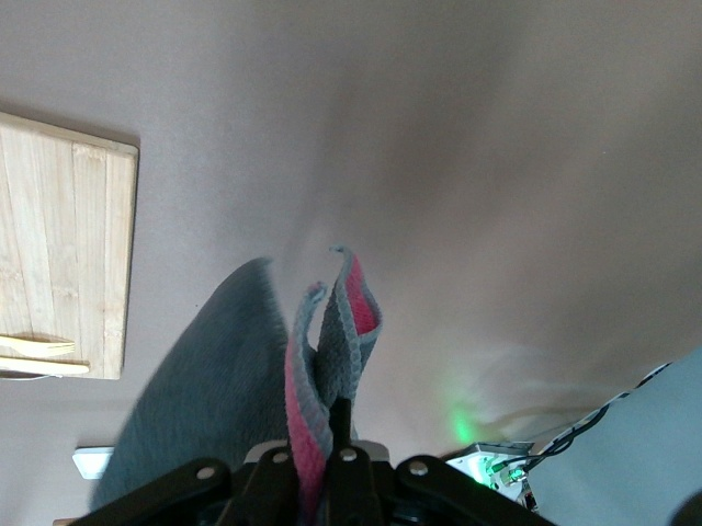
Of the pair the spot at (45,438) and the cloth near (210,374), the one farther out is the spot at (45,438).
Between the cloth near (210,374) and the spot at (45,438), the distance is six hundred fifty-three millimetres.
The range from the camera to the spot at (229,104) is three hundred sixteen millimetres.
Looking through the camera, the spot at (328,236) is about four hundred eighteen millimetres away.
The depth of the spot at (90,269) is three hundred ninety millimetres.
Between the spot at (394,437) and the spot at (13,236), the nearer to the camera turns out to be the spot at (13,236).
